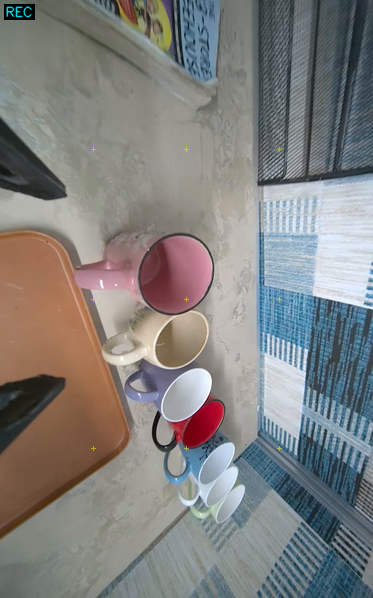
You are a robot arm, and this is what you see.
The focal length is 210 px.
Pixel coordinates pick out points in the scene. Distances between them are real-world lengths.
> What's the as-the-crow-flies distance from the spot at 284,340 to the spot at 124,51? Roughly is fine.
About 582 mm.
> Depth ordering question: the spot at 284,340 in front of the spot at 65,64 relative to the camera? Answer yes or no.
No.
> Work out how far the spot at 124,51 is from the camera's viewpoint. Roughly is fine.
About 231 mm.
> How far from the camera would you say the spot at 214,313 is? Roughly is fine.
About 433 mm.
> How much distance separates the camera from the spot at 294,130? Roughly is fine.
About 354 mm.
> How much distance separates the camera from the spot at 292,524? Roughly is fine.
About 538 mm.
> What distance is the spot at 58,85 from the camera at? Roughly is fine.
About 218 mm.
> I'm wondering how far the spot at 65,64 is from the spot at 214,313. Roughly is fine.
About 395 mm.
